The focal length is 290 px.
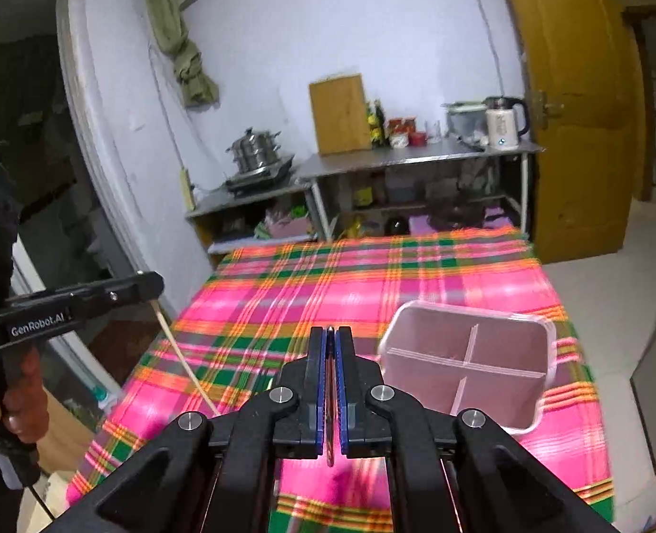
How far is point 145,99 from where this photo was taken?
1.11m

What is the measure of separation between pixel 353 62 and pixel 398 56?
24.5 centimetres

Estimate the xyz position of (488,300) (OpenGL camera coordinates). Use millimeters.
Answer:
(255, -54, -416)

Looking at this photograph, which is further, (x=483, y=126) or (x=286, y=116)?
(x=286, y=116)

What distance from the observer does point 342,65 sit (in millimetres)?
1333

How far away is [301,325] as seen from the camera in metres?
0.48

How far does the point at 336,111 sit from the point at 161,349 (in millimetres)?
1430

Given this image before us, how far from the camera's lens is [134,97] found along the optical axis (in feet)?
3.44

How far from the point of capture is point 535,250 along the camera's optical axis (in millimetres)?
1323

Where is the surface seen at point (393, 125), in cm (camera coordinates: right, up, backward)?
(35.4, 75.7, -142.8)

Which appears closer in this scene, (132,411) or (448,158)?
(132,411)

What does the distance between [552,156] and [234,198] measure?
1.62 meters

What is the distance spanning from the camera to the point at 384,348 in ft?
0.79

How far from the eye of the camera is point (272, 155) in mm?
1422

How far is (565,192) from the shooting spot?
1113 millimetres

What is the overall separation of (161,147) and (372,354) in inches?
57.46

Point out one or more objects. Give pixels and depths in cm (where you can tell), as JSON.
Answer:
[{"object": "pink four-compartment holder", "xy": [467, 367], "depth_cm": 21.2}, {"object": "plaid-covered table", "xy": [329, 276], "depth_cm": 58.7}, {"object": "thin metal utensil", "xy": [330, 438]}, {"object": "kettle", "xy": [503, 127], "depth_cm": 97.4}, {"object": "stick", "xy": [187, 367]}]

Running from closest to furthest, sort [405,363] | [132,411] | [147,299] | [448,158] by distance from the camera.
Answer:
[147,299]
[405,363]
[132,411]
[448,158]
